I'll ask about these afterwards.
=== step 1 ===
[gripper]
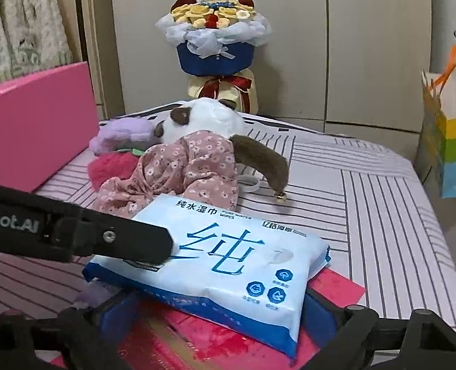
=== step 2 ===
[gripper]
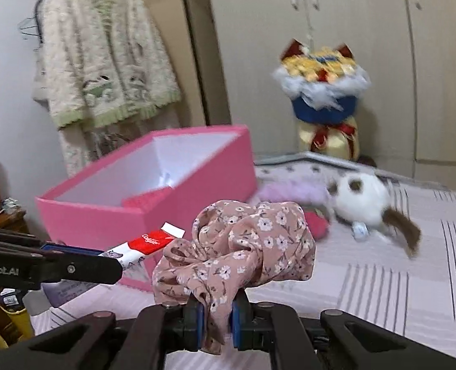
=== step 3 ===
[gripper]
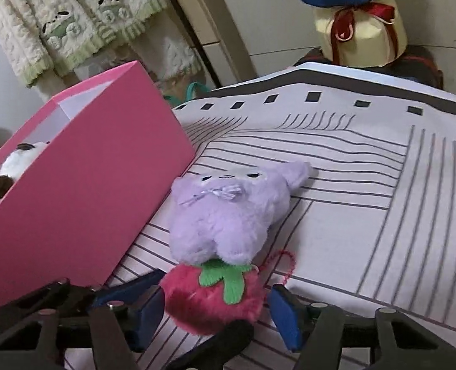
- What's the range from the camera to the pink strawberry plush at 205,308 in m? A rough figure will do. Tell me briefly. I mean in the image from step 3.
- Looks like 0.15 m.
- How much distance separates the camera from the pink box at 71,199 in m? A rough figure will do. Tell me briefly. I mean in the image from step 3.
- Approximately 0.20 m.
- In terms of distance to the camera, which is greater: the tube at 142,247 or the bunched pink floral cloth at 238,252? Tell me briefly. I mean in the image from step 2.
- My answer is the tube.
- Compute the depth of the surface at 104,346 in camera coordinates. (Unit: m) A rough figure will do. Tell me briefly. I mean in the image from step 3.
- Estimated at 0.06 m.
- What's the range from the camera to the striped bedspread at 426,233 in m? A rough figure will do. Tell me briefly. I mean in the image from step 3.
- About 0.16 m.
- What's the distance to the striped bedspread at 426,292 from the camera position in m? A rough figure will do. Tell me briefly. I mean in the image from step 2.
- 0.27 m, roughly.
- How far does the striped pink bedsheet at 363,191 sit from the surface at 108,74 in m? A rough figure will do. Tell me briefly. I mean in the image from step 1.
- That's roughly 1.23 m.
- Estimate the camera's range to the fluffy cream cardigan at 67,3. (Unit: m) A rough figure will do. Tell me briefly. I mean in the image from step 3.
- It's about 0.76 m away.
